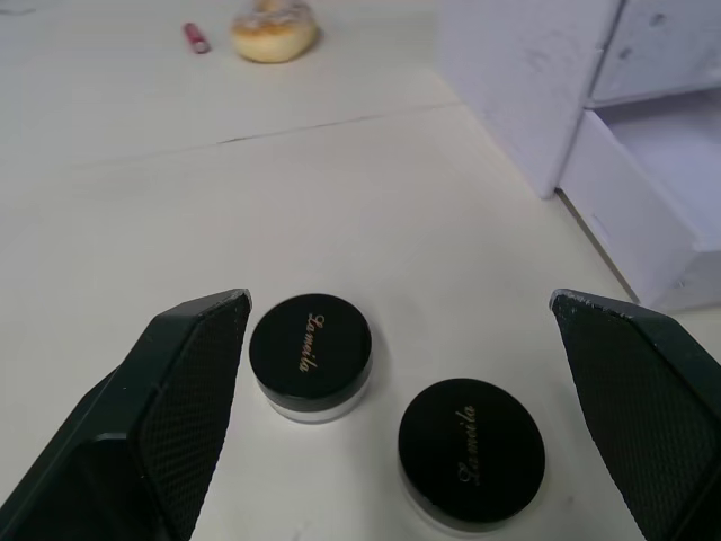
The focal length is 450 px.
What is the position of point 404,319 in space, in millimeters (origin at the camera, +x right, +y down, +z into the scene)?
(23, 26, 232)

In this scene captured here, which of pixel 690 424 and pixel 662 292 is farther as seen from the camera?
pixel 662 292

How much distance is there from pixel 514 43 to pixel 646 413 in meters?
0.260

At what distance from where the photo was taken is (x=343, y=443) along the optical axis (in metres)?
0.190

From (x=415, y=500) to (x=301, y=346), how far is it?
0.251 ft

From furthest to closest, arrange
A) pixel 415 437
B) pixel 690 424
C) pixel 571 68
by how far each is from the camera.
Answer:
1. pixel 571 68
2. pixel 415 437
3. pixel 690 424

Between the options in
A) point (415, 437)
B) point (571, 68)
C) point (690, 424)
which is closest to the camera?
point (690, 424)

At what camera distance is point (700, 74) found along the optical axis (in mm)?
232

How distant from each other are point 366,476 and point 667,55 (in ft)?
0.807

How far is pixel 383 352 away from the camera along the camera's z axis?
220 millimetres

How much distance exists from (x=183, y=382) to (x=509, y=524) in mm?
151

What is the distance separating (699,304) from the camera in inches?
8.81

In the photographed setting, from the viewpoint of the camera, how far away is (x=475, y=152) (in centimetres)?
33.4

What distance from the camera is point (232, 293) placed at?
0.096 meters

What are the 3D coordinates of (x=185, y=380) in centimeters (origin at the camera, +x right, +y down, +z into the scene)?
(-2.7, 1.7, 6.7)

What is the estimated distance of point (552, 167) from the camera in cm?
26.7

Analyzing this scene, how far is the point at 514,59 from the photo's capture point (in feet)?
0.898

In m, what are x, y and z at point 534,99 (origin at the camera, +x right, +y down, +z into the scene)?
(0.105, -0.102, 0.266)

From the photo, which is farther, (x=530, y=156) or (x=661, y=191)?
(x=530, y=156)

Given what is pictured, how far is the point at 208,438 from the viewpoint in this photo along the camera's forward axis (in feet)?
0.250

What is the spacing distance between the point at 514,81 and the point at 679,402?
26.3 centimetres

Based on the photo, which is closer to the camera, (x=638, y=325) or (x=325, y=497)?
(x=638, y=325)
